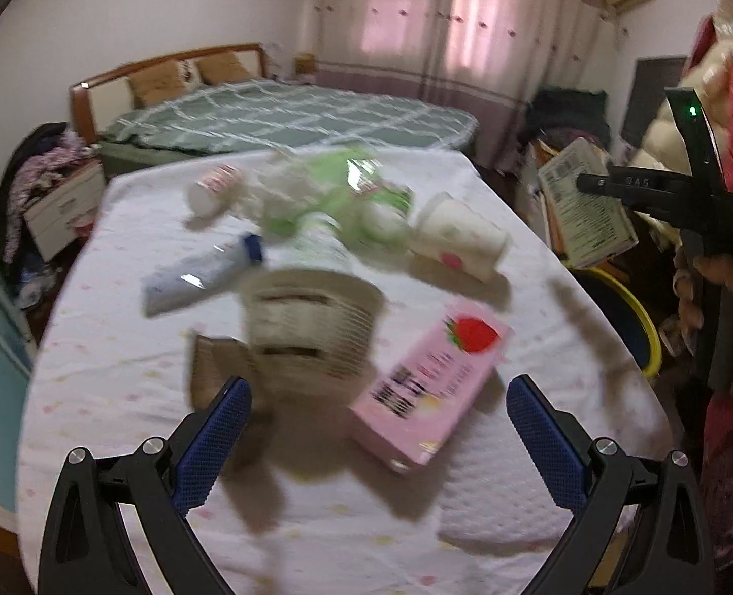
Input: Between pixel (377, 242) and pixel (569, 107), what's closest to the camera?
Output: Going with pixel (377, 242).
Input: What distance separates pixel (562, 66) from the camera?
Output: Its depth is about 72.7 inches.
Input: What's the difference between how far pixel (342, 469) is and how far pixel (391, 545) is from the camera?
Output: Just about 1.3 inches.
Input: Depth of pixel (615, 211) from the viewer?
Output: Pixel (615, 211) sits about 8.3 inches away.
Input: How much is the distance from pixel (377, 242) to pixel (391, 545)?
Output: They're about 10.4 inches apart.
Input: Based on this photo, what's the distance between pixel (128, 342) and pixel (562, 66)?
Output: It comes to 132.9 inches.
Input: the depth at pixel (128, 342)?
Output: Approximately 8.0 inches.
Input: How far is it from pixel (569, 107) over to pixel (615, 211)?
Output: Best guess: 98.8 inches.
